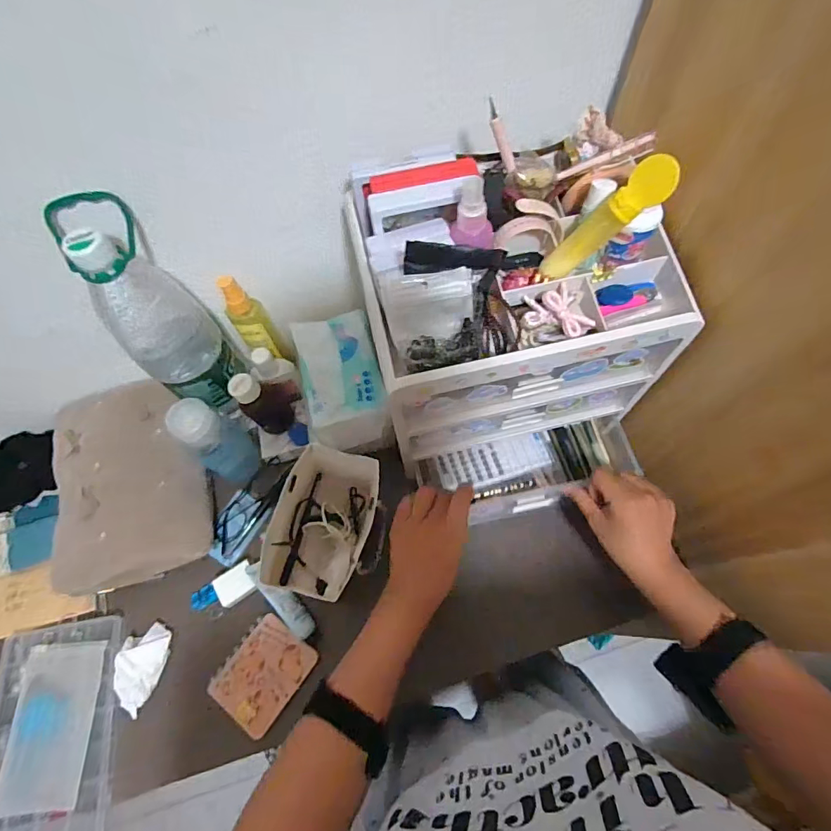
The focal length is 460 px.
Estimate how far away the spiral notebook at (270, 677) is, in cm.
51.3
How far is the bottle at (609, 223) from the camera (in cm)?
37.8
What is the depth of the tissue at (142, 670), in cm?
51.7
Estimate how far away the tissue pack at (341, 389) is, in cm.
52.3
